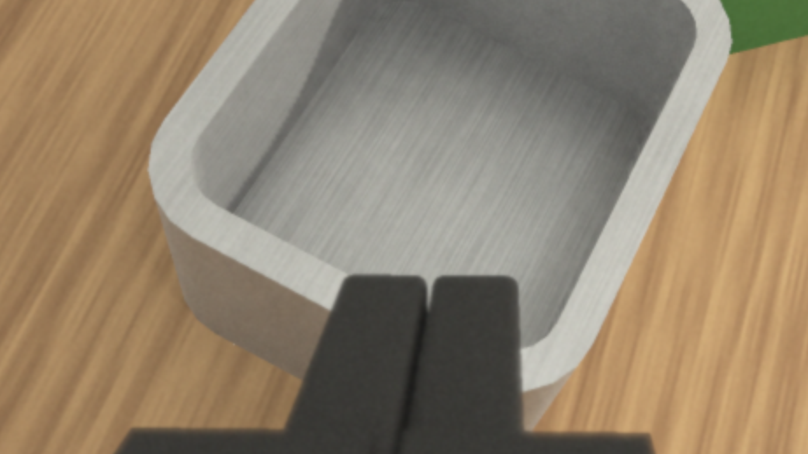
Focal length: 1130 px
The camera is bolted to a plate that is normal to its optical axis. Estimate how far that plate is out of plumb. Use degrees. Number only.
66
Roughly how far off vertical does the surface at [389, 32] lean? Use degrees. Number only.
90
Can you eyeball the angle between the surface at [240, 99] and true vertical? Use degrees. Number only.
0
